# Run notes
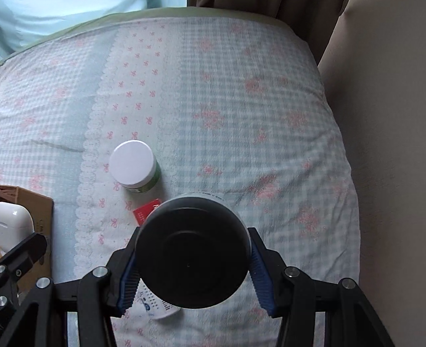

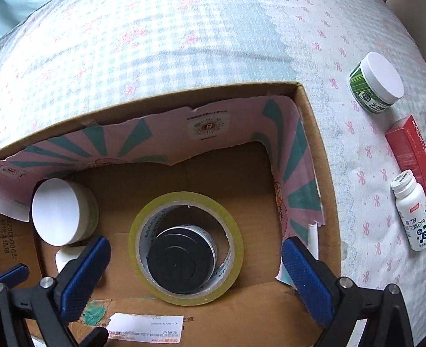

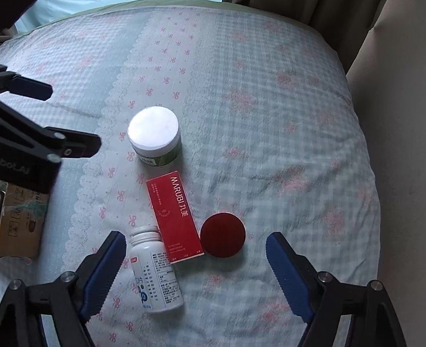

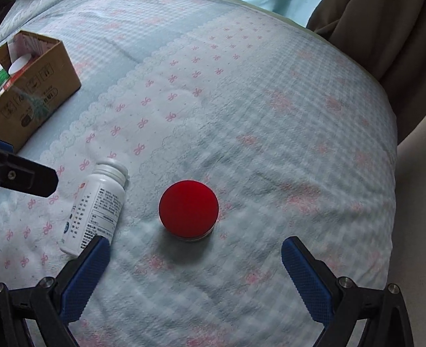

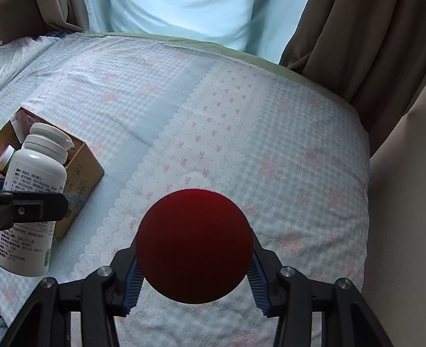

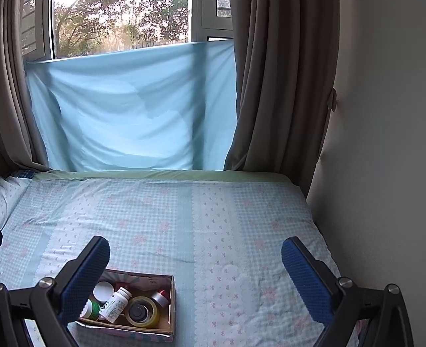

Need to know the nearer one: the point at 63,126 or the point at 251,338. That would be the point at 251,338.
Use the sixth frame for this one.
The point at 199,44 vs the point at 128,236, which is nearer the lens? Pretty sure it's the point at 128,236.
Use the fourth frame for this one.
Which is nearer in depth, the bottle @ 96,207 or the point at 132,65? Closer: the bottle @ 96,207
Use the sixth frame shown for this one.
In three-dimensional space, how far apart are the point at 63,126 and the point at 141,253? Roughly 101.0 centimetres in a straight line.
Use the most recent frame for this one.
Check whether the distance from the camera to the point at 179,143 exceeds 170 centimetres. no
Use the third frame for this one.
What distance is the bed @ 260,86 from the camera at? The bed @ 260,86 sits about 34.2 centimetres away.
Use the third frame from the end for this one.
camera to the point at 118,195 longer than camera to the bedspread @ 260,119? no
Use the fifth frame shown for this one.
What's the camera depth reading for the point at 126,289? Somewhere near 6.4 centimetres.
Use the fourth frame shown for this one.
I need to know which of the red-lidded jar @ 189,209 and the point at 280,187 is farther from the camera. the point at 280,187
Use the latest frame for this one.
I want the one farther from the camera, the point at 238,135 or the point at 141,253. the point at 238,135
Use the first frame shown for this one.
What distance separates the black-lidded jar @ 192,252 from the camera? About 7.5 centimetres from the camera.
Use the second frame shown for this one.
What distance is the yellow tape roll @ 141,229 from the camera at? The yellow tape roll @ 141,229 sits about 15.3 centimetres away.
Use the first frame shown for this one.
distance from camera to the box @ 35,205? I'd estimate 23.4 centimetres.
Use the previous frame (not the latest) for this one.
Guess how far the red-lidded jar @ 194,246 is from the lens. About 7.9 centimetres.
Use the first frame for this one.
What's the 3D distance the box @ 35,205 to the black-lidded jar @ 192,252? Roughly 32.4 centimetres.
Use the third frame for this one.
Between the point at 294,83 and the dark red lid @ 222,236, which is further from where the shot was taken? Farther: the point at 294,83
